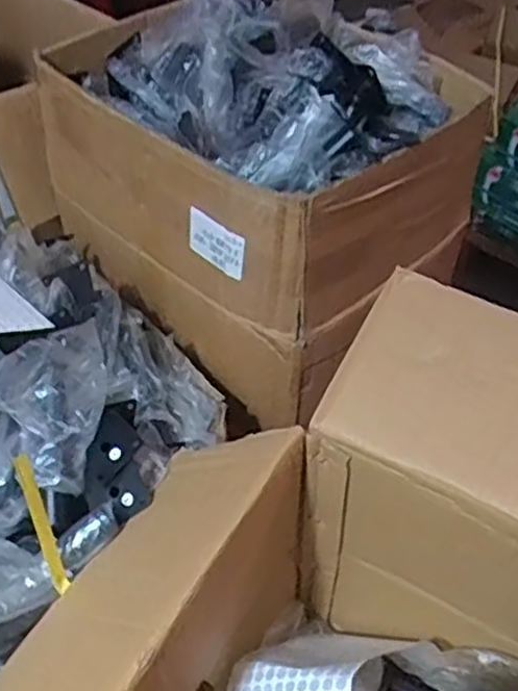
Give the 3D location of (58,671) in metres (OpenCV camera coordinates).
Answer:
(-0.134, 0.219, 0.484)

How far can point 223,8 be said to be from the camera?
852mm

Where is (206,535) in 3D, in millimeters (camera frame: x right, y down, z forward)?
(-35, 128, 492)

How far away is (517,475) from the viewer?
520 mm

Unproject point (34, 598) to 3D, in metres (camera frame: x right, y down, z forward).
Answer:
(-0.171, 0.193, 0.554)

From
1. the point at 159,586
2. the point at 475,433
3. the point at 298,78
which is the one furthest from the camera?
the point at 298,78

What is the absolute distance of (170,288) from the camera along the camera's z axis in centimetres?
79.3

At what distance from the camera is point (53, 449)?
1.972ft

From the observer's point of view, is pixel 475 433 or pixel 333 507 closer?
pixel 475 433

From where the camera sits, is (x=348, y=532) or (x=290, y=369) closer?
(x=348, y=532)

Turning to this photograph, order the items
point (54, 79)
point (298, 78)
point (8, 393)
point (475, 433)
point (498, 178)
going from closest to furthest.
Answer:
point (475, 433) → point (8, 393) → point (298, 78) → point (54, 79) → point (498, 178)

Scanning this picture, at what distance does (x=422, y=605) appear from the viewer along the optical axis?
0.662 m

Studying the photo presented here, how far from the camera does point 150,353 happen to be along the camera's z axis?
0.755 m

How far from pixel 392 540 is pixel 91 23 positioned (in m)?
0.954

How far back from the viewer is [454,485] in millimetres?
523

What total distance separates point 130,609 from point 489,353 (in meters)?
0.321

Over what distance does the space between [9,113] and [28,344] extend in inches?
13.63

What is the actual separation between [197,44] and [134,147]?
0.361ft

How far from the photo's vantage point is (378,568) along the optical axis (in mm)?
661

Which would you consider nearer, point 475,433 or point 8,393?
point 475,433

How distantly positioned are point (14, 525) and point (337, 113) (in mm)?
437

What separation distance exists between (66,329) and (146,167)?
181mm

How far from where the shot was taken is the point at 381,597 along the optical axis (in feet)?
2.276
